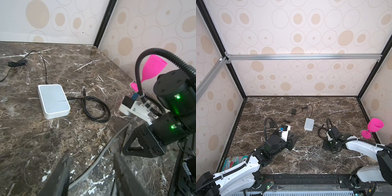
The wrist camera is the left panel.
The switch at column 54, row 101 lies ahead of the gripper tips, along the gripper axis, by 21.5 cm.
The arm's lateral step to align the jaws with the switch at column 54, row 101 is 10.2 cm to the left.
